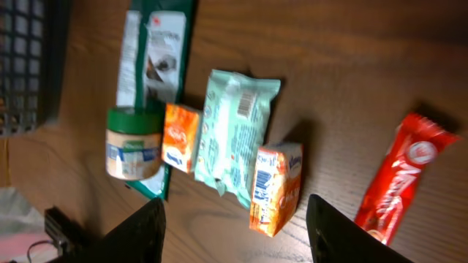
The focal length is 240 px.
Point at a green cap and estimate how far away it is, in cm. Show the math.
Position in the image: (130, 120)
Edge pixels: (108, 118), (162, 123)
Span in the image = √((162 − 108)² + (123 − 118)²) = 54 px
True span ≈ 6.2 cm
Distance = focal length × true span / span in the image = 240 × 6.2 / 54 = 27.6 cm
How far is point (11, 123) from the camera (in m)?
0.45
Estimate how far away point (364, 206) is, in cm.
19.5
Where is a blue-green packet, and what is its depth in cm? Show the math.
Position in the image: (241, 95)
Edge pixels: (217, 190), (246, 76)
Span in the image = √((246 − 217)² + (190 − 76)²) = 118 px
True span ≈ 12.9 cm
Distance = focal length × true span / span in the image = 240 × 12.9 / 118 = 26.2 cm
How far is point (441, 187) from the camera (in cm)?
17.3
